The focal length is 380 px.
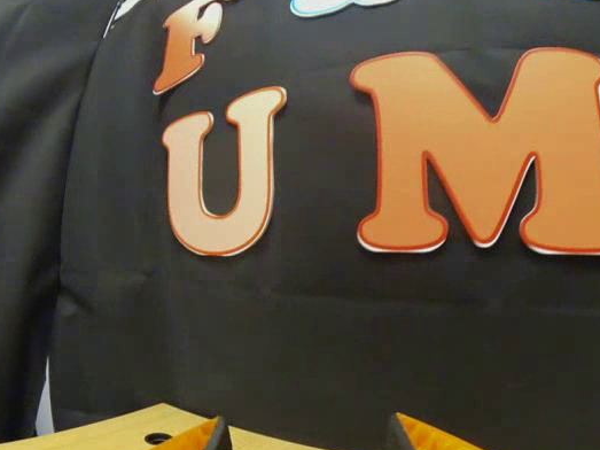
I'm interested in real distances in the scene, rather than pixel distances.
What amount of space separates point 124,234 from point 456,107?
26.34 inches

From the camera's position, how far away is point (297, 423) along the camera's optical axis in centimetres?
50.4

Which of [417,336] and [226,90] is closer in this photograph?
[417,336]

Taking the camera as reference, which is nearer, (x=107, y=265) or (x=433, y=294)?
(x=433, y=294)

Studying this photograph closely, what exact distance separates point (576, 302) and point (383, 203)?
11.22 inches

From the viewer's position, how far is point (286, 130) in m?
0.545

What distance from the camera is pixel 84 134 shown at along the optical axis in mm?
757

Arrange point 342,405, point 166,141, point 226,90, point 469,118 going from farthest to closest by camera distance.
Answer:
point 166,141, point 226,90, point 342,405, point 469,118

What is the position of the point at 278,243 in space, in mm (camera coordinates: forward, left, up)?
(539, 32, -31)

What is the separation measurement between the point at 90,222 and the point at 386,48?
69.8 centimetres

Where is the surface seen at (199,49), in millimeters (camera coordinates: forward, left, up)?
(673, 211, 426)

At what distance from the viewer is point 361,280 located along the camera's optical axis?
0.474 m

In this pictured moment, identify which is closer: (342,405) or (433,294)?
(433,294)

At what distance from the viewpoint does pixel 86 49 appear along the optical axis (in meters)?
0.795

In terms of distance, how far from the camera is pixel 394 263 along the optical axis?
454 millimetres

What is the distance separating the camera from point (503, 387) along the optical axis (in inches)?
14.48

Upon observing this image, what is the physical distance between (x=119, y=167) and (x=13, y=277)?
1.212 ft

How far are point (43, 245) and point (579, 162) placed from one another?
38.58 inches

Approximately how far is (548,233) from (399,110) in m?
0.257

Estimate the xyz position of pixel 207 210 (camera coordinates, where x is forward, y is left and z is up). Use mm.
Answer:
(614, 159, 30)

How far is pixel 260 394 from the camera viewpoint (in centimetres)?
53.7

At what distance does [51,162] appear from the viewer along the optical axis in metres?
0.714

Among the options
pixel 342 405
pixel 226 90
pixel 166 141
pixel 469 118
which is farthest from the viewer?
pixel 166 141
